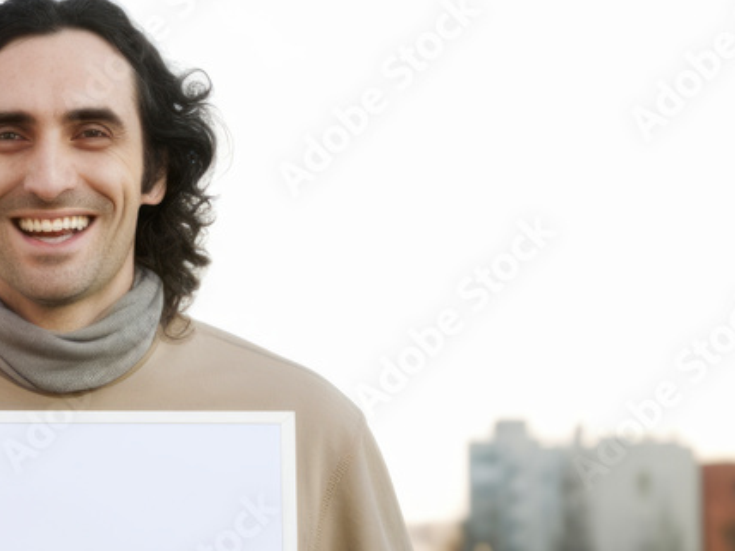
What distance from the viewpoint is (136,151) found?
2645 millimetres

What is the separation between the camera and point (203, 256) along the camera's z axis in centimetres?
313

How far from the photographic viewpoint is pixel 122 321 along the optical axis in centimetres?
257

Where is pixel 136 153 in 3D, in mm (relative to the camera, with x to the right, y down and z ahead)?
(-360, -190, 2645)

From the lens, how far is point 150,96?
2.81m

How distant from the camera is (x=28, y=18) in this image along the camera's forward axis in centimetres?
267

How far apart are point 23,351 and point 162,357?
252 mm

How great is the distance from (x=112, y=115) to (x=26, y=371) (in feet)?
1.34

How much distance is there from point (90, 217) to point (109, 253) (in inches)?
2.5

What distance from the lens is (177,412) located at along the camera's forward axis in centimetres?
242

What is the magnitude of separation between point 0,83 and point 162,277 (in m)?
0.53

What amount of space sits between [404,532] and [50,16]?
39.7 inches

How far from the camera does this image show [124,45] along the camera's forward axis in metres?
2.77

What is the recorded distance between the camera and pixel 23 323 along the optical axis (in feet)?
8.22

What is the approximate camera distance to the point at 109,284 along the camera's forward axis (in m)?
2.62

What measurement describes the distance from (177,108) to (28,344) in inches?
26.8

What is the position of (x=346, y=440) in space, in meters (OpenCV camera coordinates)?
(-0.03, 0.26, 2.69)

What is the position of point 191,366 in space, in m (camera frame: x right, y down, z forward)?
(-0.28, 0.14, 2.69)
